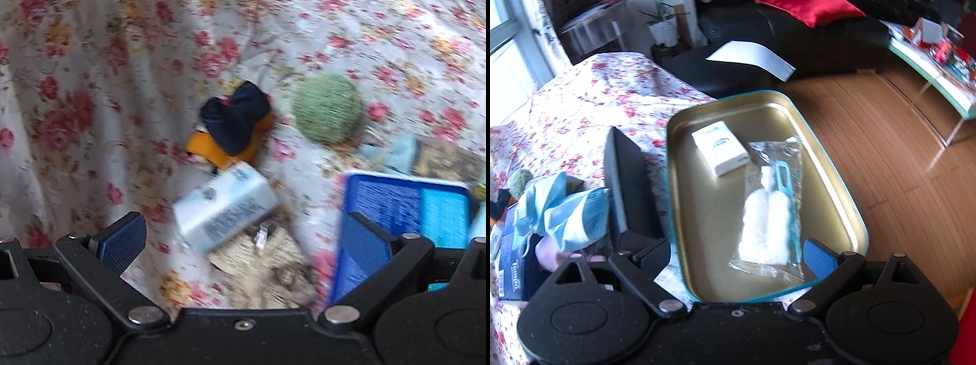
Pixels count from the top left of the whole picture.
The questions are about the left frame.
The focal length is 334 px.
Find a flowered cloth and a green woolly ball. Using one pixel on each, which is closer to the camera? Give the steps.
Flowered cloth: pixel (99, 35), depth ≈ 24.1 cm
Green woolly ball: pixel (327, 109), depth ≈ 26.6 cm
Depths: 24.1 < 26.6
Closer to the camera: flowered cloth
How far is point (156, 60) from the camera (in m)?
0.281
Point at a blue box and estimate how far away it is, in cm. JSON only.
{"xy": [403, 218], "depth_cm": 19.0}
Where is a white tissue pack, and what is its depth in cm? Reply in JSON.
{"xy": [224, 207], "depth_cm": 22.6}
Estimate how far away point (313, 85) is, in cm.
27.6
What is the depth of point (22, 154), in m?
0.175
